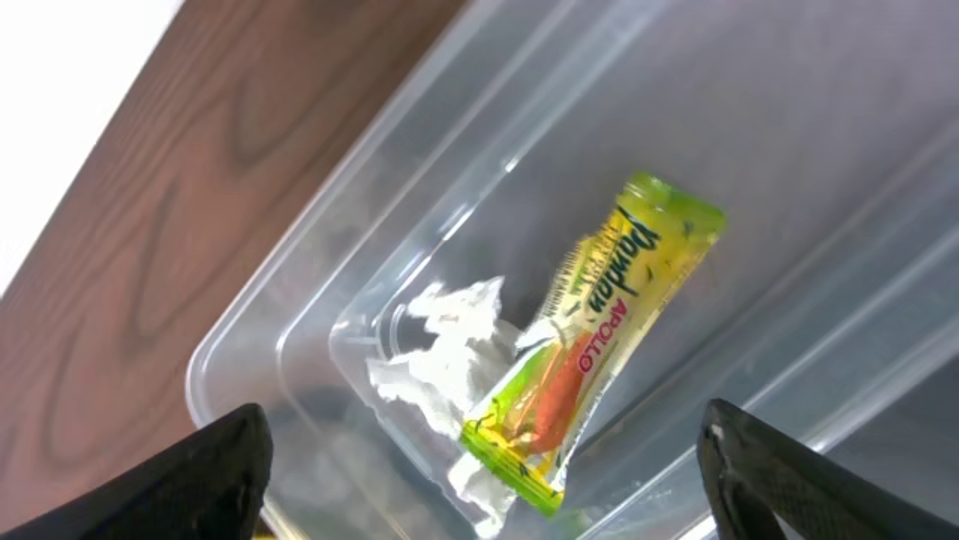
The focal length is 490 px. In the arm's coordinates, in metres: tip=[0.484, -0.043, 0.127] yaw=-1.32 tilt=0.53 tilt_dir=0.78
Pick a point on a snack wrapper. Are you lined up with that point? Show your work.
Snack wrapper: at (627, 267)
Where the gripper would land: (545, 366)
Gap right in the picture: about 0.029 m
Gap up in the picture: about 0.038 m
Picture right, in the arm's axes = (cos(yaw), sin(yaw)) = (cos(-1.32), sin(-1.32)) = (0.248, -0.969)
Picture up, in the arm's axes = (-sin(yaw), cos(yaw)) = (0.969, 0.248)
Move = gap right * picture right + gap up * picture up = 0.029 * (0.248, -0.969) + 0.038 * (0.969, 0.248) = (0.044, -0.019) m
Goal = tip + move = (0.484, -0.043) + (0.044, -0.019) = (0.528, -0.062) m
Distance to move = sqrt(0.044^2 + (-0.019)^2) = 0.048 m
Lined up (within 0.02 m)? 0.048 >= 0.02, so no
